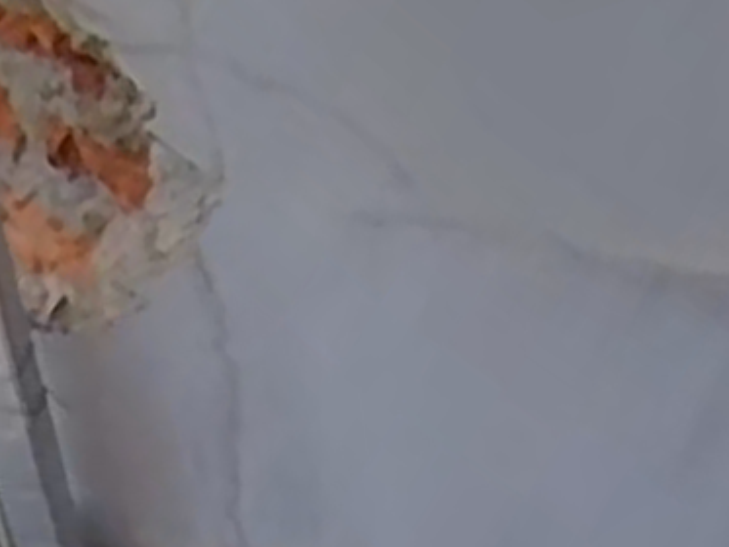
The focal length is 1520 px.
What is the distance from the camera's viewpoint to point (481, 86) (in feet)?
1.939

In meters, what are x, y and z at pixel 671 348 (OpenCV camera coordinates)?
(0.138, 0.034, 0.674)

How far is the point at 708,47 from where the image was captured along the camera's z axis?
0.553m

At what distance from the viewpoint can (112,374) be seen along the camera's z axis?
0.789 m

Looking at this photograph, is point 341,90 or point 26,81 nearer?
point 341,90

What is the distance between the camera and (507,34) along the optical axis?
0.571m

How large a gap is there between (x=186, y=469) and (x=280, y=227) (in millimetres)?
223

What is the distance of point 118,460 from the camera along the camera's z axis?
2.789ft

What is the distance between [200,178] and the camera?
0.669 m

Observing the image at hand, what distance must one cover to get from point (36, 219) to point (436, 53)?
0.279 meters

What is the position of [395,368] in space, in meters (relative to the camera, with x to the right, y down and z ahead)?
(0.015, 0.045, 0.729)

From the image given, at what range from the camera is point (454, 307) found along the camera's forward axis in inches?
26.68

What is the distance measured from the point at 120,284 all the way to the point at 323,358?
102 mm

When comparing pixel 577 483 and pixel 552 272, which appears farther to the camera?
pixel 577 483

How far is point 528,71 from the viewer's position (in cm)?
58.1

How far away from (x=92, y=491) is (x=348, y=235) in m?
0.299

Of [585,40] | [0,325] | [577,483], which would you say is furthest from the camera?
[577,483]

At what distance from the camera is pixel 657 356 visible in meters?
0.681

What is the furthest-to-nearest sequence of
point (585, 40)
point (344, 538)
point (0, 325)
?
1. point (344, 538)
2. point (0, 325)
3. point (585, 40)

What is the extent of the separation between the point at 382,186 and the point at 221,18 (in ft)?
0.308

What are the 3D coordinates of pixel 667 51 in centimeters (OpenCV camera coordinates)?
(11.1, -8.2, 55.5)

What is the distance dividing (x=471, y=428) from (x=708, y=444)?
117 millimetres

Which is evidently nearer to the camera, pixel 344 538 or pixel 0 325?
pixel 0 325
